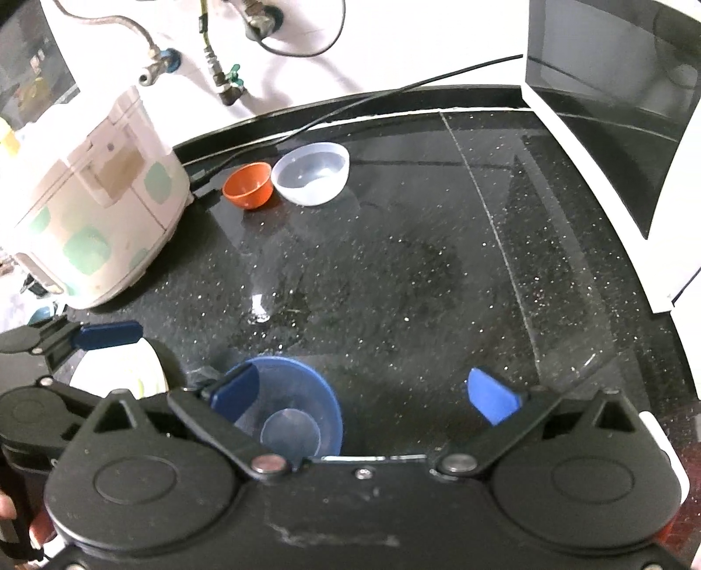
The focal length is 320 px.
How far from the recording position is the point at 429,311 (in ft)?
0.869

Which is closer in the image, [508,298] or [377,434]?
[377,434]

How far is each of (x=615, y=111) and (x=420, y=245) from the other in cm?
24.3

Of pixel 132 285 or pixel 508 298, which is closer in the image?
pixel 508 298

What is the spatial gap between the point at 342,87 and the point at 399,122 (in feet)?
0.349

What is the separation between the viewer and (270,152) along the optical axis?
1.473 feet

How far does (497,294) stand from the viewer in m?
0.263

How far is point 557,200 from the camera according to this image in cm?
31.5

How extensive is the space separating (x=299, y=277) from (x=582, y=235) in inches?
11.58

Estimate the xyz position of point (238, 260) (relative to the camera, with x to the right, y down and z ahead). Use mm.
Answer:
(-135, -30, 334)

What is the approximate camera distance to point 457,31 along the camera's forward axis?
13.94 inches

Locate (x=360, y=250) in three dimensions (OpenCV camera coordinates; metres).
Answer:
(-0.003, -0.036, 0.313)

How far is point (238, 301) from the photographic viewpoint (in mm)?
303

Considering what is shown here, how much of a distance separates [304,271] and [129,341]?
174mm

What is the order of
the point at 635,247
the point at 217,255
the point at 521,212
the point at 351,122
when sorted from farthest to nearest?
the point at 351,122 > the point at 217,255 > the point at 521,212 > the point at 635,247

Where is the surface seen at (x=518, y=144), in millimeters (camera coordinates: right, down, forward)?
(213, -198, 382)

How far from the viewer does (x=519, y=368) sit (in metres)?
0.225

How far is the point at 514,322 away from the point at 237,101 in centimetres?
50.1

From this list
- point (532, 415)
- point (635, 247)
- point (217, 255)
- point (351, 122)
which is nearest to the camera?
point (532, 415)

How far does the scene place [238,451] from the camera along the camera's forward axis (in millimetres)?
57

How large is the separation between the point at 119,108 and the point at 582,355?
1.643 ft

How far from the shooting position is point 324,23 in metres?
0.342

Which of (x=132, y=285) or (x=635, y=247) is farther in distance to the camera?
(x=132, y=285)
